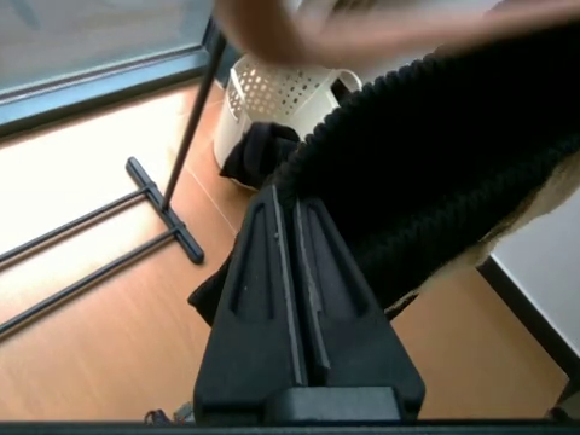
Looking through the camera, the spot at pixel 569,312 is about 1.65 m away.
The scene depth at the spot at pixel 515,387 is 1.53 m.
The spot at pixel 35,156 appears at a camera distance of 1.08 m.
The distance between the lens and the spot at pixel 131,22 is 1.20 m.
The estimated distance from the spot at pixel 515,387 to the spot at pixel 35,156 is 1.83 m.
Measured from the camera, the farther of the spot at pixel 177,243 and the spot at pixel 555,329 is the spot at pixel 555,329.
The camera sees the spot at pixel 534,282 at a depth of 1.69 m.
